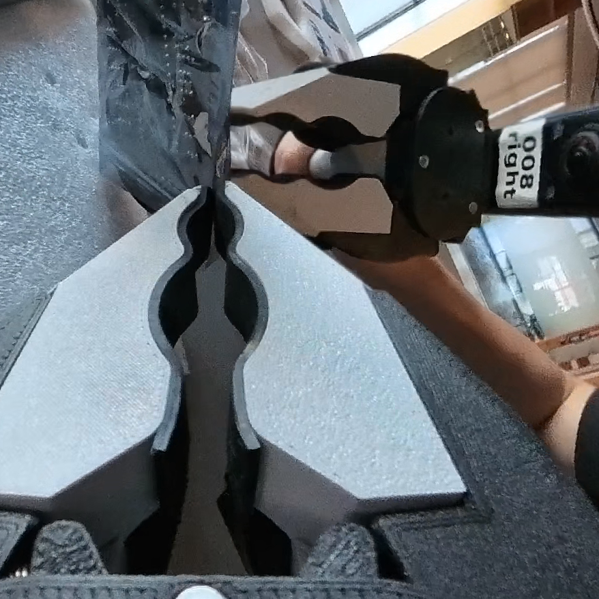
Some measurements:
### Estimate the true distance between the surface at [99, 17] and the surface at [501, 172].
~21.1 cm

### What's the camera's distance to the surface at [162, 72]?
~13.0 cm

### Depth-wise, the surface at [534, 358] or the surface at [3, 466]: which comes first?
the surface at [3, 466]

